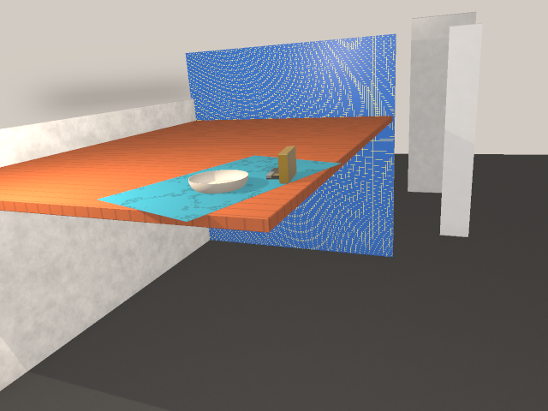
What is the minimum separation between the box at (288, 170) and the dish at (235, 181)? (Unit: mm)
75
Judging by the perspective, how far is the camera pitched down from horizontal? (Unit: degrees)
17
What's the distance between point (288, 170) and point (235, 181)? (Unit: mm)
139
